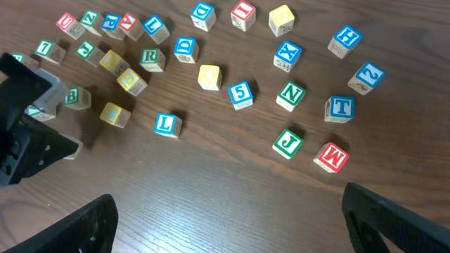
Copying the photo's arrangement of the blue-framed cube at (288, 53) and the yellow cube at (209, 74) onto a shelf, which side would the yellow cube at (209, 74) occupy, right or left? Left.
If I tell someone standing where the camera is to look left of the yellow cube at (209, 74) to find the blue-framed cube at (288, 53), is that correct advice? No.
